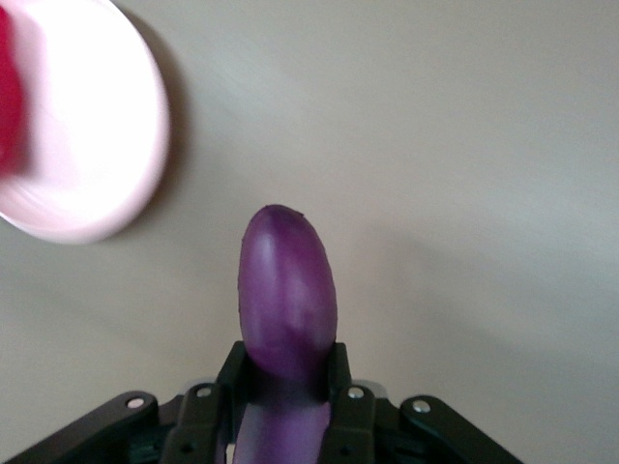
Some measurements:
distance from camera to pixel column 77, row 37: 295 millimeters
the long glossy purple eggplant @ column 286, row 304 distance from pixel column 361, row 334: 196 millimeters
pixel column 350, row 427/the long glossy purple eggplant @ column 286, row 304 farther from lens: The long glossy purple eggplant @ column 286, row 304
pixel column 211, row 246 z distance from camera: 315 millimeters
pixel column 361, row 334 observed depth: 306 millimeters
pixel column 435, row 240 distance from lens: 284 millimeters
